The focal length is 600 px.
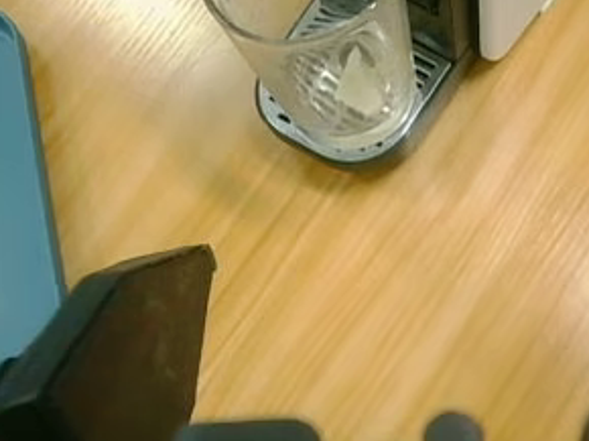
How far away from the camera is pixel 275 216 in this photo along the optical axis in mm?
323

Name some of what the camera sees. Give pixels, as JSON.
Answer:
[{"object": "clear glass", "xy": [315, 9]}]

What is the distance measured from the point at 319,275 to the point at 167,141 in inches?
4.57

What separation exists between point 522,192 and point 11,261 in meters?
0.266

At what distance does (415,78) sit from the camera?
0.978 feet

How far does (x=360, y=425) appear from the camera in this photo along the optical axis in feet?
0.890

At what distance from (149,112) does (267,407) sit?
17.7 cm

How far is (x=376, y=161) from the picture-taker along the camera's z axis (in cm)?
29.4

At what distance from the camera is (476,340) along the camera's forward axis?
0.269 m

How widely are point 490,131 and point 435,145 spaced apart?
2.9 cm

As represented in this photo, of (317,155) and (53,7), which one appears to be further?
(53,7)

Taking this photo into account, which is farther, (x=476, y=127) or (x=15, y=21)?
(x=15, y=21)

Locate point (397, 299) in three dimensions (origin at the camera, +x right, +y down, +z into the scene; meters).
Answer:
(0.048, 0.038, 0.288)

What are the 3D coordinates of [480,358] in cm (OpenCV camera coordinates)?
(8.4, 6.3, 26.5)

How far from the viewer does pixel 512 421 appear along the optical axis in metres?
0.251

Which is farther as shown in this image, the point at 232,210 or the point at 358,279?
the point at 232,210

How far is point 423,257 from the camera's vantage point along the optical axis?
11.47 inches

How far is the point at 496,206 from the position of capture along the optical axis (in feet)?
0.950
